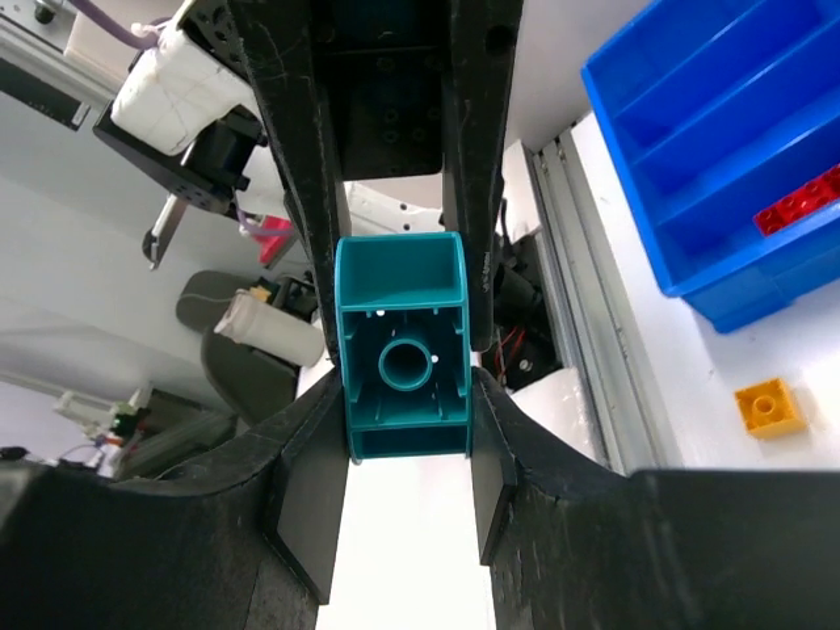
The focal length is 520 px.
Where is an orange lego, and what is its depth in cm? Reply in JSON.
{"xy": [771, 414], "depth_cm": 34.0}
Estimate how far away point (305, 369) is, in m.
1.027
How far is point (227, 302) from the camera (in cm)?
283.8
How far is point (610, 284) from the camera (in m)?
0.533
